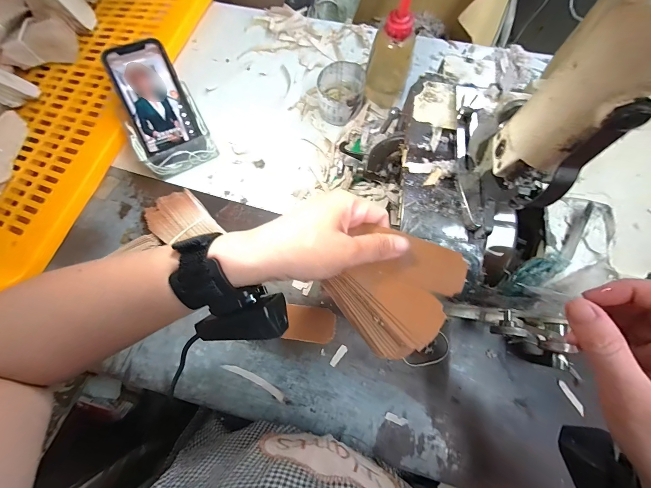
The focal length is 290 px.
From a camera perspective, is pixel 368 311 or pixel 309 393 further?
pixel 309 393

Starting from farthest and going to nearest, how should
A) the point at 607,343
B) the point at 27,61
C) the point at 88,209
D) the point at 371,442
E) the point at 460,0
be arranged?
the point at 460,0 → the point at 27,61 → the point at 88,209 → the point at 371,442 → the point at 607,343

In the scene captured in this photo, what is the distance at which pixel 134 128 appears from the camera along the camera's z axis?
1.253 feet

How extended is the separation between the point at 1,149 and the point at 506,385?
0.732 metres

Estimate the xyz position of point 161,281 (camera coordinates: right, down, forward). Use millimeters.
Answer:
(-108, 24, 189)

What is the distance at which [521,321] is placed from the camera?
349 millimetres

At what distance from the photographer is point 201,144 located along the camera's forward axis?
0.398 meters

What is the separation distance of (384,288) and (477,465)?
0.280 metres

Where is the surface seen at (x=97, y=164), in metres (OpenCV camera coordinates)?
(-0.311, -0.108, 0.393)

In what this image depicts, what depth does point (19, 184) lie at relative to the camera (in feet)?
1.341

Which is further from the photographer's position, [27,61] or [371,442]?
[27,61]

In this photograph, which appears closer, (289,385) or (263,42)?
(289,385)

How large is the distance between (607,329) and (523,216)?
146mm

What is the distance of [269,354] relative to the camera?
35.7 centimetres

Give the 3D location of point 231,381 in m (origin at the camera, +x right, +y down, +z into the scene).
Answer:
(-0.113, 0.166, 0.348)

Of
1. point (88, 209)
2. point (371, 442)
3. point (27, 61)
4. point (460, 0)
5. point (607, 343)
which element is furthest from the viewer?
point (460, 0)

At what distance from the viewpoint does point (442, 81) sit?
0.301m

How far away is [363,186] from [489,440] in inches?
13.74

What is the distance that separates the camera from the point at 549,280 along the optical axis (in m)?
0.252

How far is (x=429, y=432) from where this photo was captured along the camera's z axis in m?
0.337

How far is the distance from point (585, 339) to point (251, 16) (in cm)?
60.9

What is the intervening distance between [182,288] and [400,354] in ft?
0.542

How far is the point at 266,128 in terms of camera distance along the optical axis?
1.442 feet
